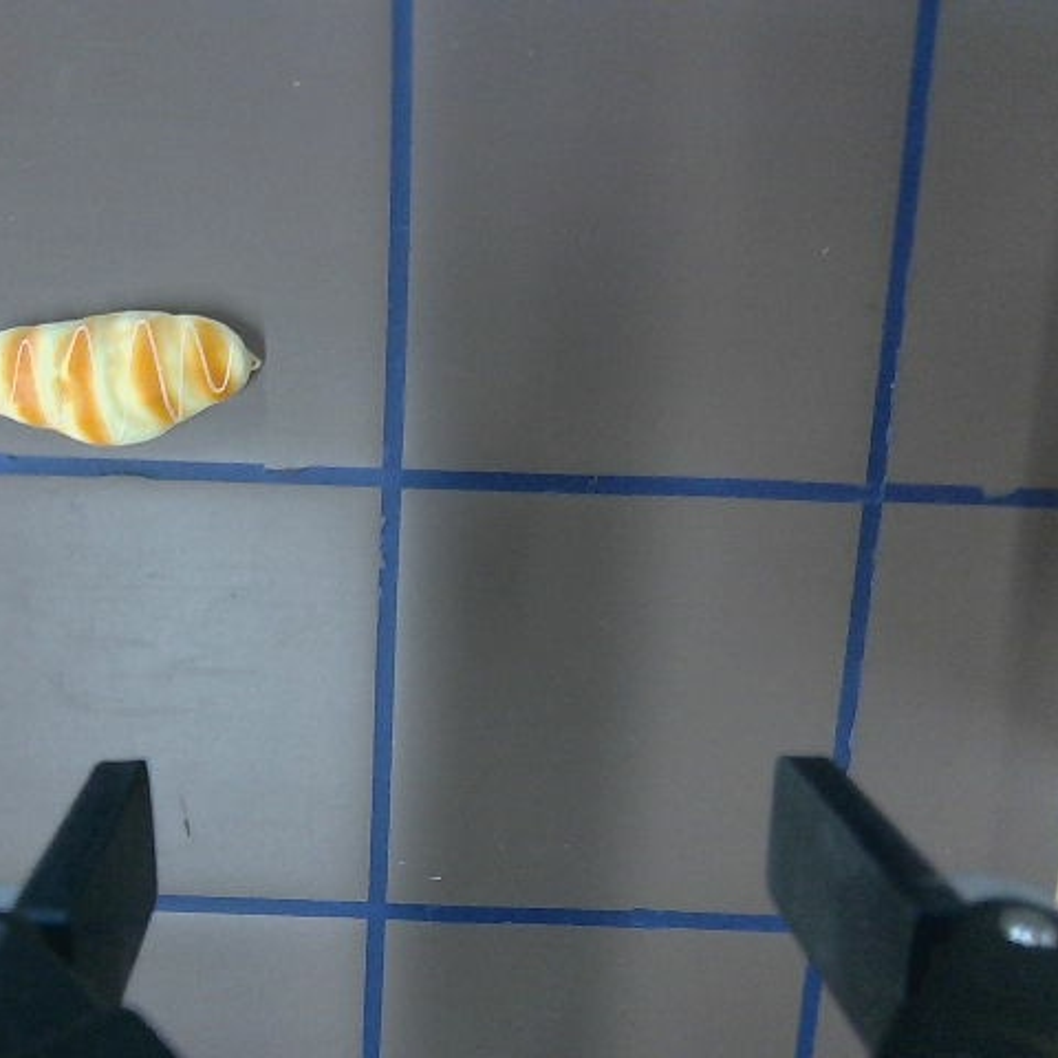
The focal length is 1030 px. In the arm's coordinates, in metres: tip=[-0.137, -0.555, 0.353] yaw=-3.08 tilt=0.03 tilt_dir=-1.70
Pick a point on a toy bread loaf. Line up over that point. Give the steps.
Toy bread loaf: pixel (117, 375)
Going straight down, the gripper lands at: (424, 476)
Error right in the picture ≈ -0.138 m
Error up in the picture ≈ 0.053 m
Picture right, in the arm's axes = (cos(yaw), sin(yaw)) = (cos(-3.08), sin(-3.08)) = (-0.998, -0.062)
Picture up, in the arm's axes = (-sin(yaw), cos(yaw)) = (0.062, -0.998)
Move = error right × picture right + error up × picture up = -0.138 × (-0.998, -0.062) + 0.053 × (0.062, -0.998) = (0.141, -0.044) m
New position = tip + move = (-0.137, -0.555) + (0.141, -0.044) = (0.004, -0.599) m
Distance to move = √(0.141² + (-0.044)²) = 0.148 m
Lined up to begin with (within 0.02 m)? 0.148 ≥ 0.02, so no
